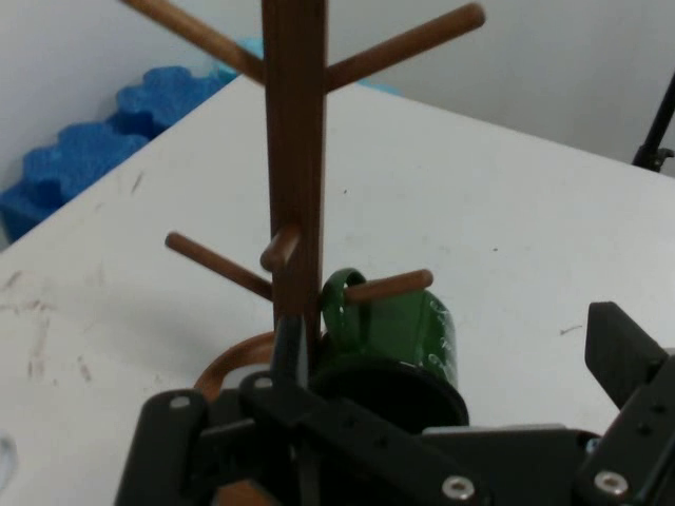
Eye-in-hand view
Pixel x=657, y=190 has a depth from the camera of 64 centimeters.
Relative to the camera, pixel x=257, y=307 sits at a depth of 50 centimeters.
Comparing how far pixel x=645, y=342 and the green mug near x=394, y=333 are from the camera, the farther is the green mug near x=394, y=333.
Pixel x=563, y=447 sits 11 centimeters from the camera.
